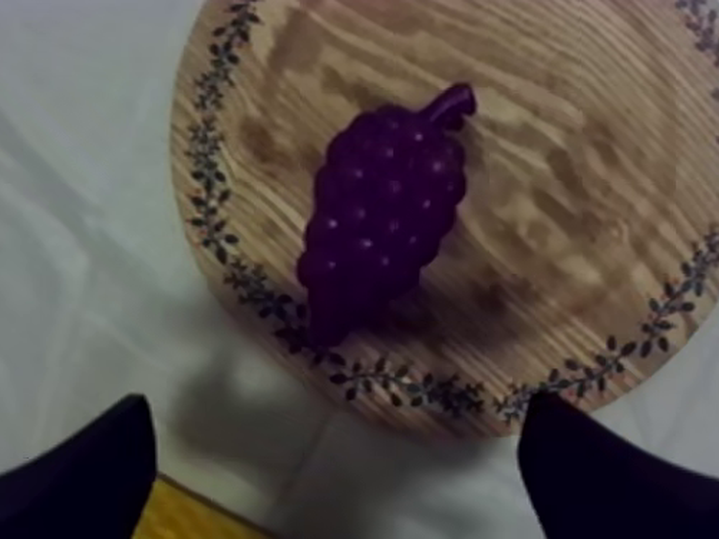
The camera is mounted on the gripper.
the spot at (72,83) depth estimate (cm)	34.7
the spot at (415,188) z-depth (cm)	27.0
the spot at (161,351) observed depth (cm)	34.9
